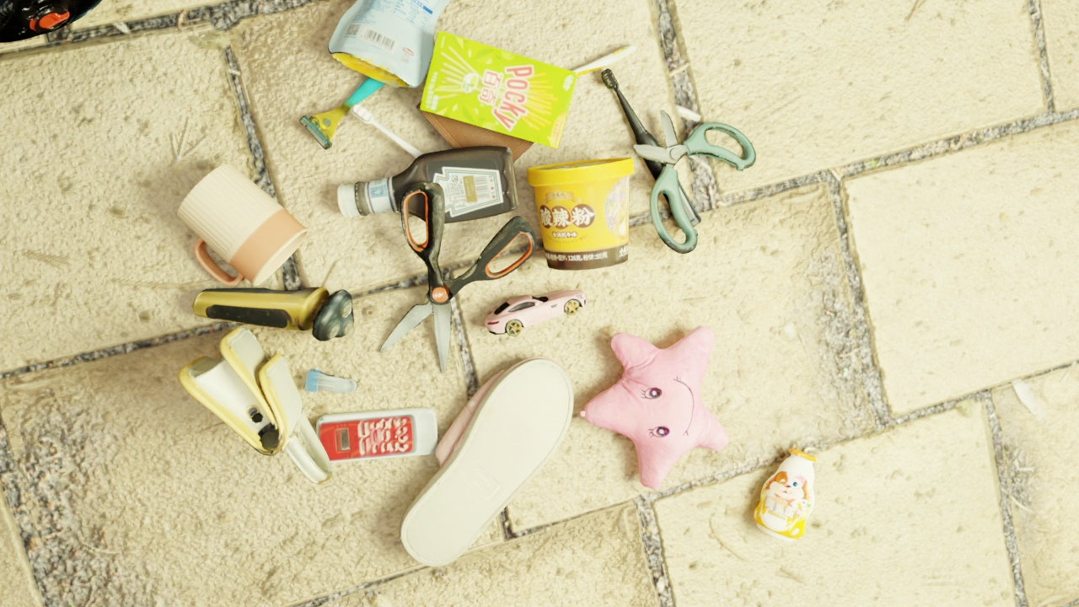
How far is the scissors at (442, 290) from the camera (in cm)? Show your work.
Edge pixels: (436, 183), (381, 351)
True size parallel to the image plane: about 19.6 cm
Size in the image = sqrt((436 - 381)^2 + (351 - 183)^2) = 177 px
Focal length: about 770 px
Depth = focal length * true size / size in the image = 770 * 19.6 / 177 = 85.3 cm
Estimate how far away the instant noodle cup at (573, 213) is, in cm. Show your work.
Edge pixels: (579, 160), (579, 269)
True size parallel to the image plane: about 12.2 cm
Size in the image = 269 - 160 = 109 px
Depth = focal length * true size / size in the image = 770 * 12.2 / 109 = 86.2 cm
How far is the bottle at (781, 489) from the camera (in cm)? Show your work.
Edge pixels: (802, 451), (774, 535)
True size parallel to the image plane: about 11.1 cm
Size in the image = sqrt((802 - 774)^2 + (535 - 451)^2) = 89 px
Depth = focal length * true size / size in the image = 770 * 11.1 / 89 = 96.0 cm
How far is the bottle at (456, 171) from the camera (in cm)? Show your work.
Edge pixels: (337, 200), (514, 178)
True size parallel to the image plane: about 19.7 cm
Size in the image = sqrt((514 - 337)^2 + (200 - 178)^2) = 178 px
Depth = focal length * true size / size in the image = 770 * 19.7 / 178 = 85.2 cm
